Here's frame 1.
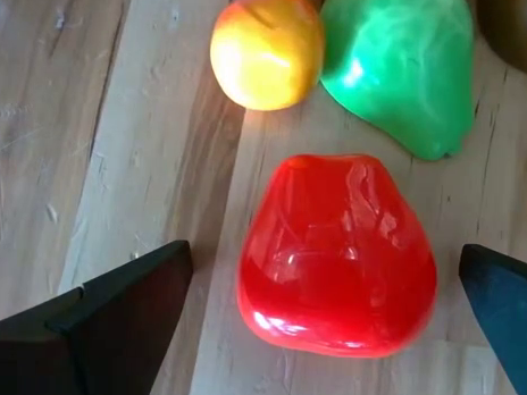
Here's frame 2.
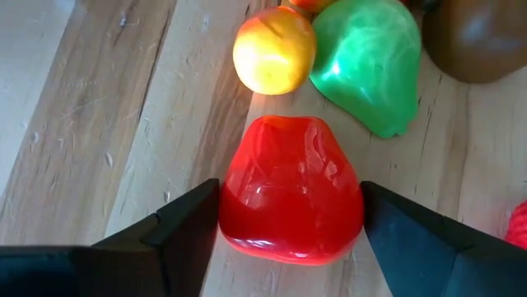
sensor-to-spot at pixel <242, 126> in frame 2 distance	4.5 inches
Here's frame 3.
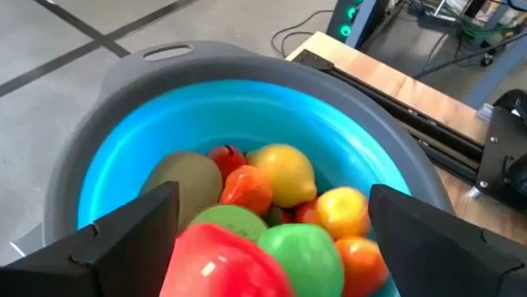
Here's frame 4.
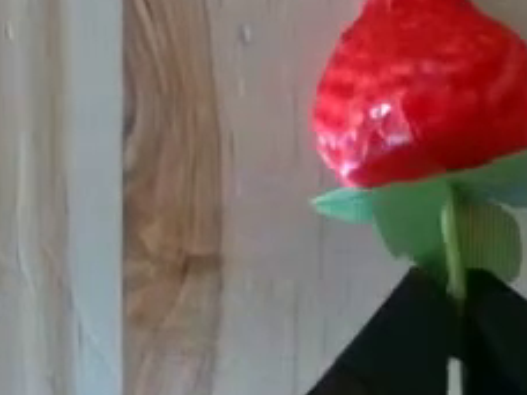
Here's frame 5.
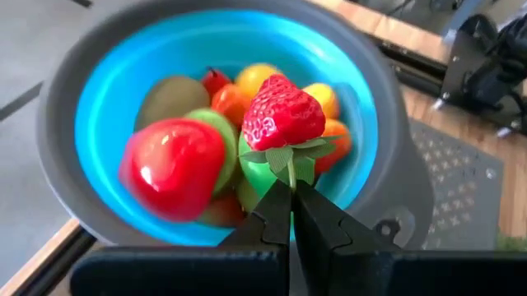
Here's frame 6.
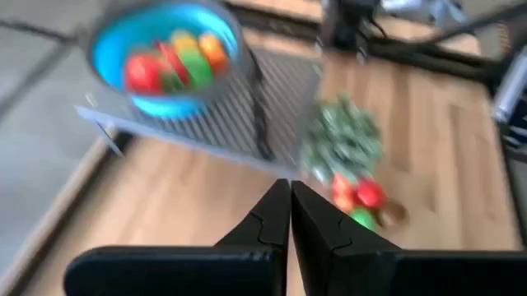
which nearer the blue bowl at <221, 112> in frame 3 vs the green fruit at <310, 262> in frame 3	the green fruit
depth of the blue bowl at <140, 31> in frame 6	15.3 inches
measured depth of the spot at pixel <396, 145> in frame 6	21.2 inches
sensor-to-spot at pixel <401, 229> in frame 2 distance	3.0 inches
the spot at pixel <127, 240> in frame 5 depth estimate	4.2 inches
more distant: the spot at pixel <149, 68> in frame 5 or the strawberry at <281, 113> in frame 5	the spot at pixel <149, 68> in frame 5
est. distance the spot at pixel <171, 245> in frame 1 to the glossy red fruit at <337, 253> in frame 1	1.8 inches
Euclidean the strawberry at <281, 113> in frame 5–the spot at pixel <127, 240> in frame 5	3.1 inches
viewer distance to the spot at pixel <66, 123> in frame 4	4.6 inches
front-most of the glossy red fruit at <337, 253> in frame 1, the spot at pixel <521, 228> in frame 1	the glossy red fruit at <337, 253> in frame 1
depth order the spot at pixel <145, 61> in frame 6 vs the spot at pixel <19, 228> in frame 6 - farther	the spot at pixel <19, 228> in frame 6
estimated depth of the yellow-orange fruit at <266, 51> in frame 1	3.6 inches
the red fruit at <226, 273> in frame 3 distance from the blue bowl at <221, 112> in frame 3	5.4 inches
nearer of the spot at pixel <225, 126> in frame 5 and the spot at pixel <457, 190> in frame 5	the spot at pixel <225, 126> in frame 5
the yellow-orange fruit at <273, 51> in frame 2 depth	3.6 inches
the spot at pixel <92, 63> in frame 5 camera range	6.5 inches
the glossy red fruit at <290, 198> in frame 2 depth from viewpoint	3.5 inches
